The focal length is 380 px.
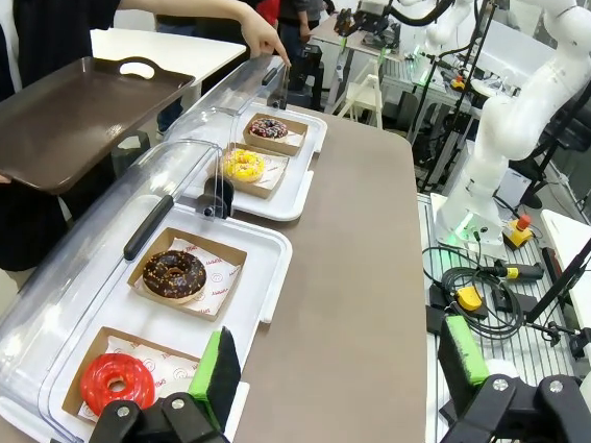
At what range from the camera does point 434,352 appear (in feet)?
2.327

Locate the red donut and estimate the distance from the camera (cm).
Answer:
(119, 382), 39.0 cm

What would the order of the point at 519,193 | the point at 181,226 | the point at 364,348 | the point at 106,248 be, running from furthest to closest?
the point at 519,193
the point at 181,226
the point at 364,348
the point at 106,248

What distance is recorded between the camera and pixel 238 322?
1.685ft

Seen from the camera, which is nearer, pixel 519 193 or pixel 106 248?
pixel 106 248

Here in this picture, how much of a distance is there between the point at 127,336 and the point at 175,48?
4.305 feet

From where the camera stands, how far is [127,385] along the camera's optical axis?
0.385m

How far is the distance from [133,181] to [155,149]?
9.3 cm

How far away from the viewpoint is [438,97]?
2.198 metres

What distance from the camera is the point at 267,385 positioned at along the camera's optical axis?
45.7 cm

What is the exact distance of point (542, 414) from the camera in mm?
82

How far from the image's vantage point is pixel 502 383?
3.67 inches

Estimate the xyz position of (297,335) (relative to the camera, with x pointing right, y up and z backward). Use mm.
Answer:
(3, -163, -527)

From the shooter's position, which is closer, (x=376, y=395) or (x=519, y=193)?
(x=376, y=395)

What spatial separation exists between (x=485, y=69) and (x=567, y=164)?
5.431 ft

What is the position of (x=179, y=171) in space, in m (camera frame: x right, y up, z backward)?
(-0.146, 0.063, -0.460)

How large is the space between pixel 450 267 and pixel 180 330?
70.3 cm

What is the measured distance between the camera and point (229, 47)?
1492 mm
